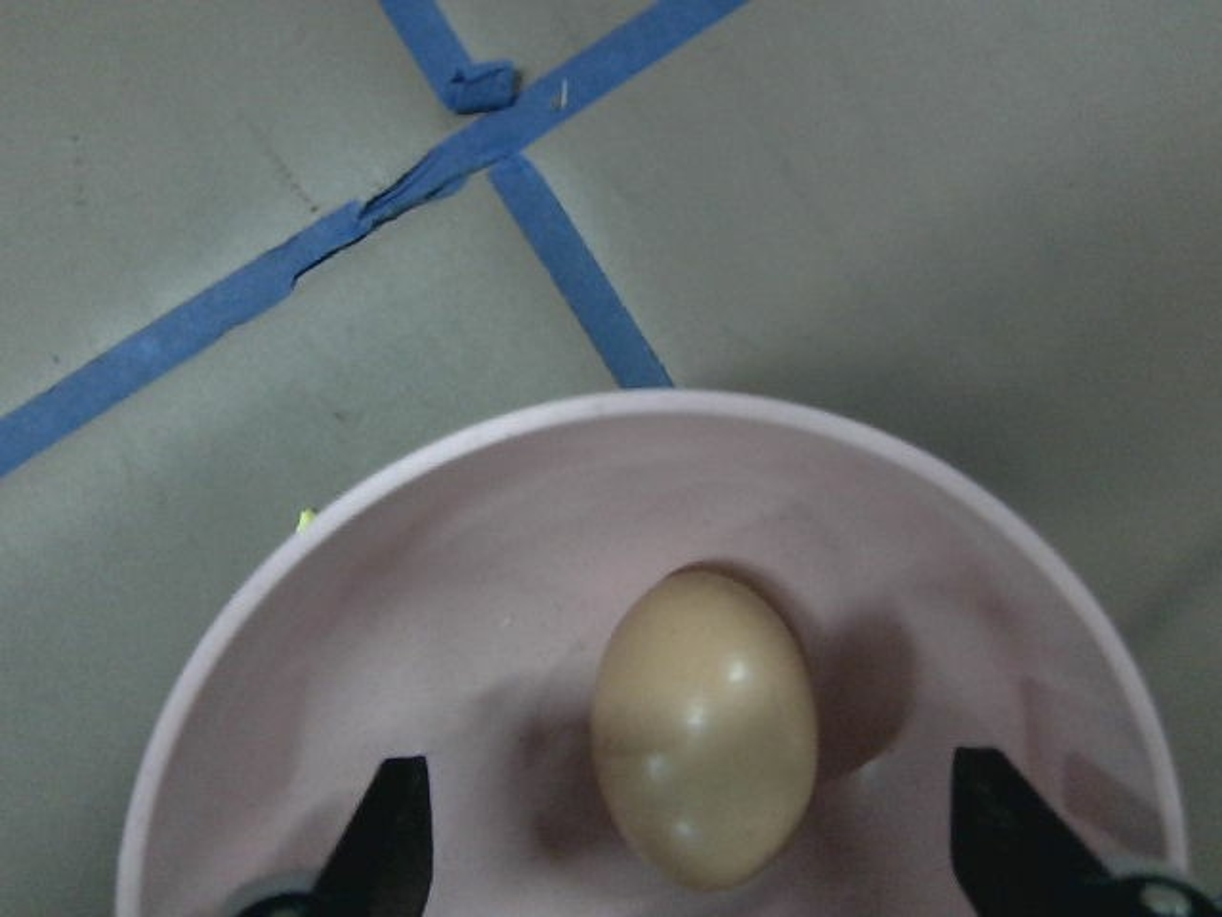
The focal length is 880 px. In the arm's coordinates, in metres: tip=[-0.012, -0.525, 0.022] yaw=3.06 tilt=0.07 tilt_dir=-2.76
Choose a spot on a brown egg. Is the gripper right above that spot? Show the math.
Brown egg: at (705, 726)
Going straight down, the gripper lands at: (684, 778)
Offset right in the image ~ 0.003 m
Offset up in the image ~ 0.011 m
Image right, in the arm's axes = (cos(yaw), sin(yaw)) = (cos(3.06), sin(3.06)) = (-0.997, 0.082)
Image up, in the arm's axes = (-sin(yaw), cos(yaw)) = (-0.082, -0.997)
Move = offset right * image right + offset up * image up = 0.003 * (-0.997, 0.082) + 0.011 * (-0.082, -0.997) = (-0.004, -0.011) m
Target = tip + move = (-0.012, -0.525) + (-0.004, -0.011) = (-0.016, -0.536) m
Distance to move = sqrt((-0.004)**2 + (-0.011)**2) = 0.012 m
Lined up (within 0.02 m)? 0.012 < 0.02, so yes
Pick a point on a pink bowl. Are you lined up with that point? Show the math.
Pink bowl: at (478, 572)
Going straight down, the gripper lands at: (684, 778)
Offset right in the image ~ -0.038 m
Offset up in the image ~ 0.036 m
Image right, in the arm's axes = (cos(yaw), sin(yaw)) = (cos(3.06), sin(3.06)) = (-0.997, 0.082)
Image up, in the arm's axes = (-sin(yaw), cos(yaw)) = (-0.082, -0.997)
Move = offset right * image right + offset up * image up = -0.038 * (-0.997, 0.082) + 0.036 * (-0.082, -0.997) = (0.035, -0.039) m
Target = tip + move = (-0.012, -0.525) + (0.035, -0.039) = (0.023, -0.564) m
Distance to move = sqrt(0.035**2 + (-0.039)**2) = 0.052 m
Lined up (within 0.02 m)? 0.052 >= 0.02, so no
